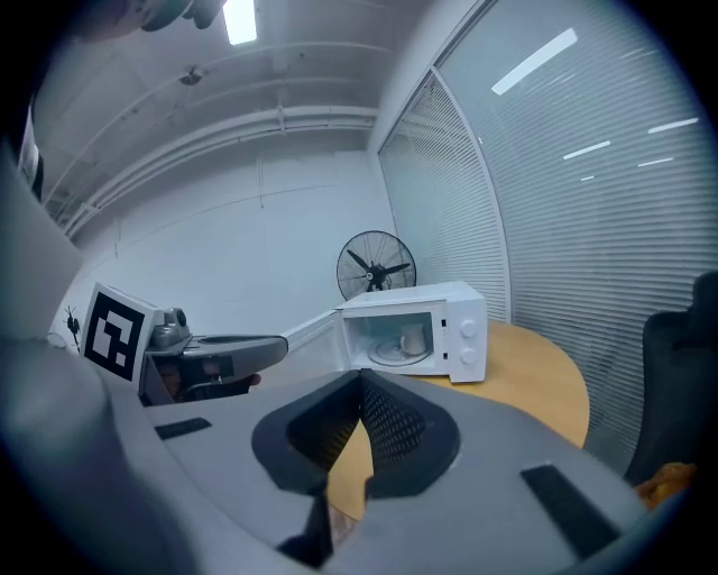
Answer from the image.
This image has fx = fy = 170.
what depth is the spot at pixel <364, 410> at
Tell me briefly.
9.6 centimeters from the camera.
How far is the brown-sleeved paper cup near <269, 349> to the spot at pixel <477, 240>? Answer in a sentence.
This image doesn't seem to have a brown-sleeved paper cup in it.
